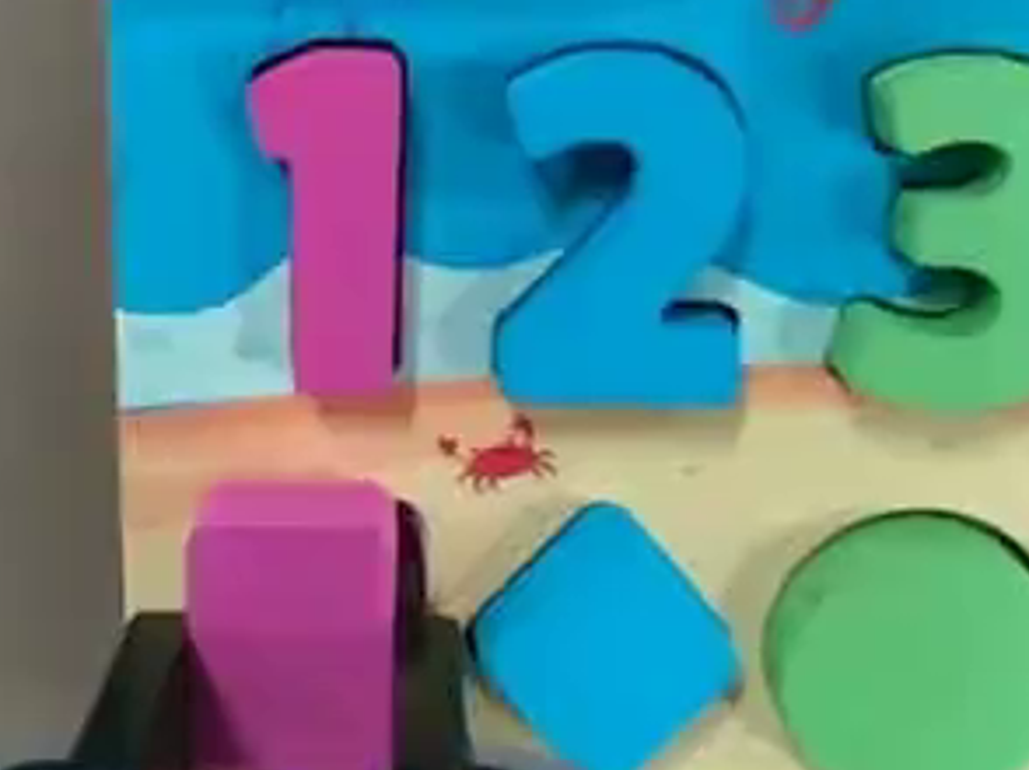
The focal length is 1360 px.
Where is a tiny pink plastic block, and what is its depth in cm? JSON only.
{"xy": [288, 558], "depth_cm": 14.6}
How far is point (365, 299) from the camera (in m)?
0.15
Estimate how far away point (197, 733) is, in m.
0.15
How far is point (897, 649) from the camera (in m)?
0.15
